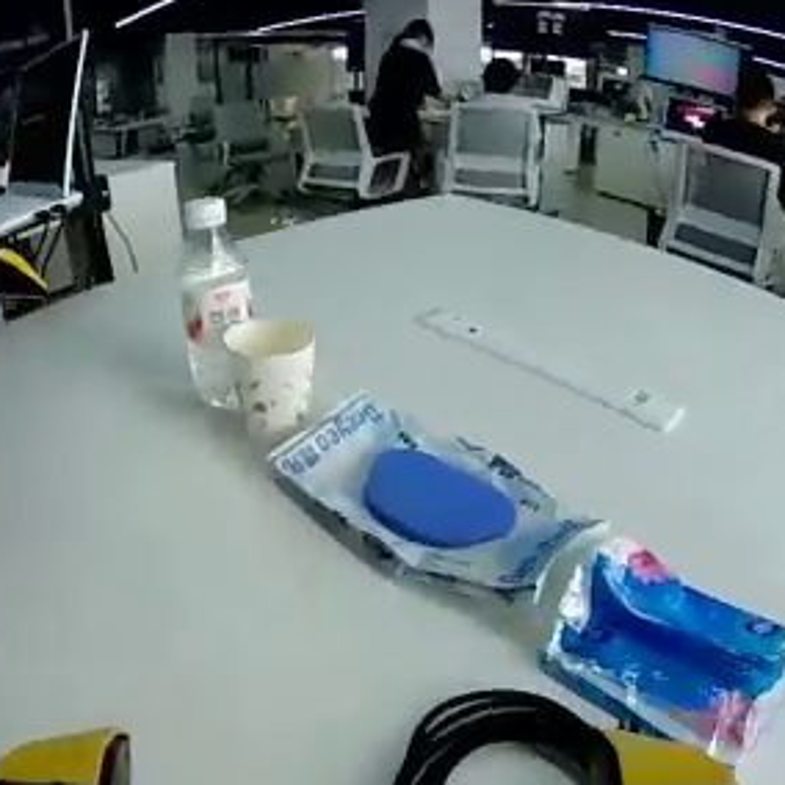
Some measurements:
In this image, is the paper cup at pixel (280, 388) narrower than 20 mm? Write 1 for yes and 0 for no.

0

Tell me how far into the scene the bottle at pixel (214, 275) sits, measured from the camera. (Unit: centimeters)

43 cm.

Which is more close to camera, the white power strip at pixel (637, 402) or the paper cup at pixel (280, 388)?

The paper cup.

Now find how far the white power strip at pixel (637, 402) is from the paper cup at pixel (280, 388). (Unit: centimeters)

33 cm.

